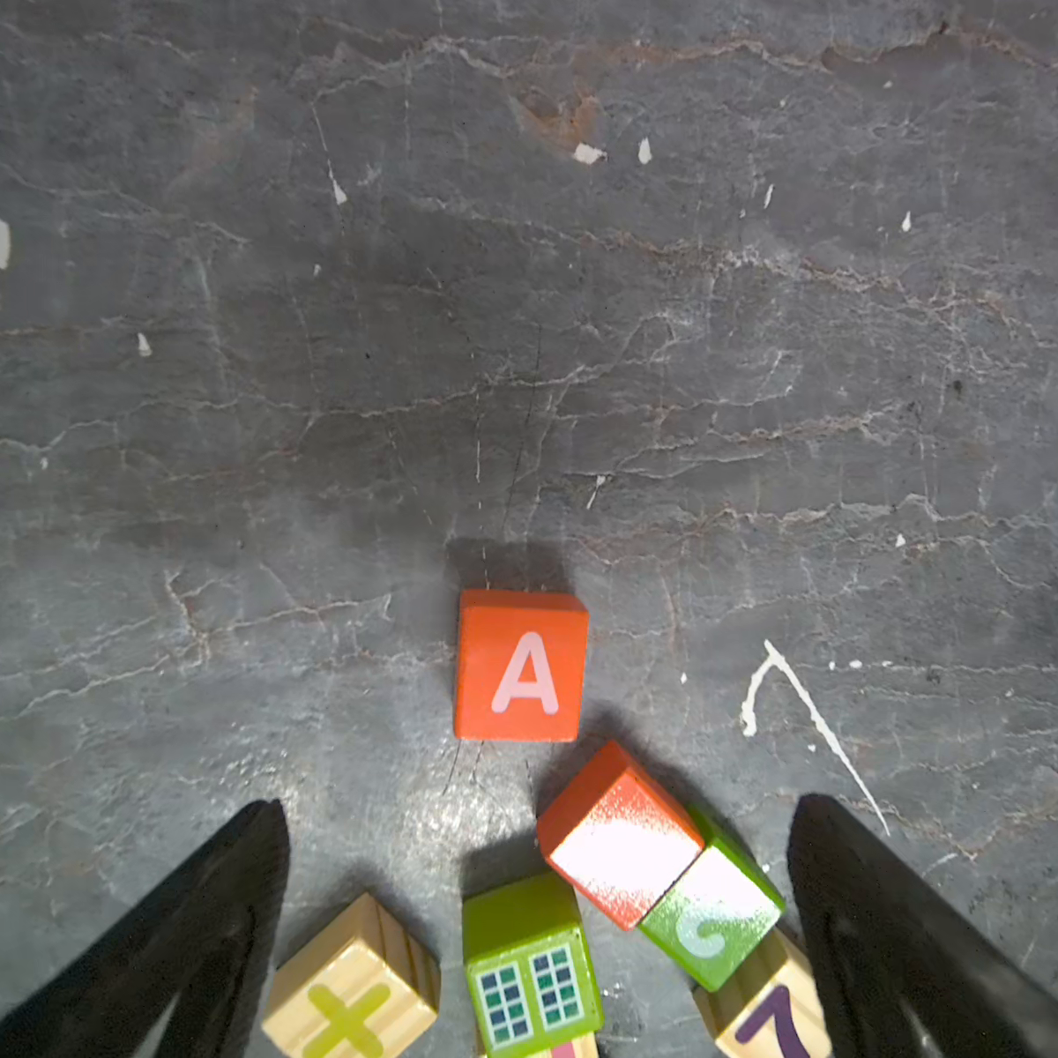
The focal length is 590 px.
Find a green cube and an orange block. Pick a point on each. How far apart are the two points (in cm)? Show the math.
Green cube: pixel (526, 945), depth ≈ 13.7 cm
Orange block: pixel (520, 629), depth ≈ 13.5 cm
Difference across the image ≈ 6.9 cm
Depth difference = 13.7 − 13.5 = 0.2 cm
Total distance = √(difference across the image² + depth difference²) = √(6.9² + 0.2²) = 6.9 cm
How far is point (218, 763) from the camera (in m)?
0.14
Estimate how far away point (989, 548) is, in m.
0.17
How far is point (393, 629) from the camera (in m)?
0.14
